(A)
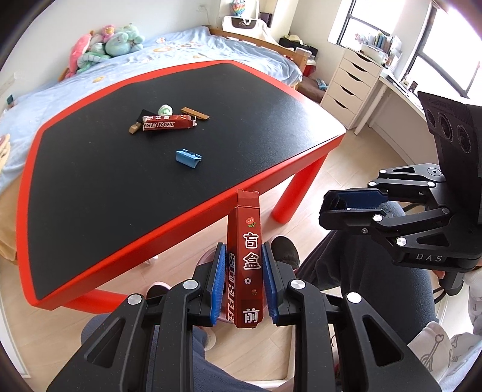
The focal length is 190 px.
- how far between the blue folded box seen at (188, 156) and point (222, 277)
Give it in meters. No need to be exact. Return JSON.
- {"answer_m": 0.18}
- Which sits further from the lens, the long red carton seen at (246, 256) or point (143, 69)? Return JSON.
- {"answer": "point (143, 69)"}
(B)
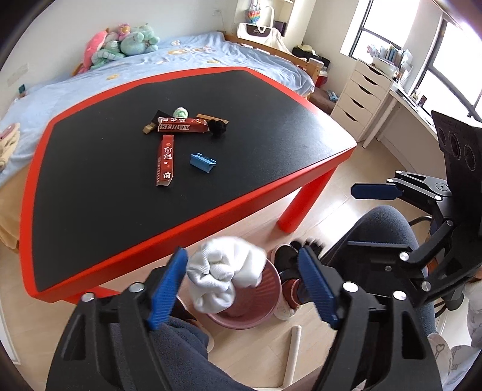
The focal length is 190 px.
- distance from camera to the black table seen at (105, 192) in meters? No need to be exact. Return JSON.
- {"answer_m": 0.20}
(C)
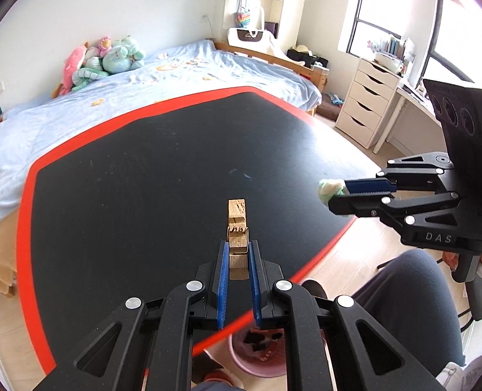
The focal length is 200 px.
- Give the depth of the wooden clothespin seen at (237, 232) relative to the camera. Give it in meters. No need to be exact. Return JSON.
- {"answer_m": 0.13}
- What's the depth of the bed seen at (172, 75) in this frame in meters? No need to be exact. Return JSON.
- {"answer_m": 0.84}
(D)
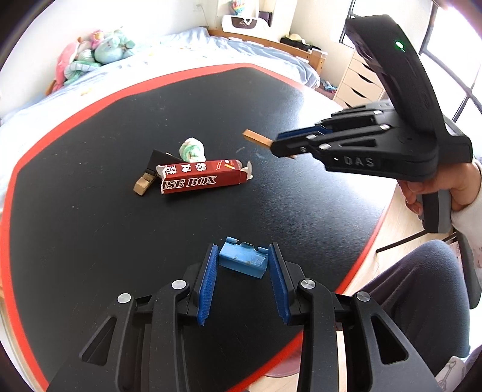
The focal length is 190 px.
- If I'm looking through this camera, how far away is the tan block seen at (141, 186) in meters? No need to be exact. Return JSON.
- {"answer_m": 0.16}
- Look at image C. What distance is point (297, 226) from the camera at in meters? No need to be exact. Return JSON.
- {"answer_m": 0.26}
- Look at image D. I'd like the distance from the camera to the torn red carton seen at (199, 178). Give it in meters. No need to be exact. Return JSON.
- {"answer_m": 0.17}
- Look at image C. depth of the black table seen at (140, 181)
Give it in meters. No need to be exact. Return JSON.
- {"answer_m": 0.29}
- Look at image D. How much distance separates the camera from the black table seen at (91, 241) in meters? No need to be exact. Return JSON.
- {"answer_m": 0.13}
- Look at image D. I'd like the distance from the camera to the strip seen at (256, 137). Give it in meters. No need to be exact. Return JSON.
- {"answer_m": 0.18}
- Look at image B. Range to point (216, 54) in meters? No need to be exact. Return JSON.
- {"answer_m": 0.87}
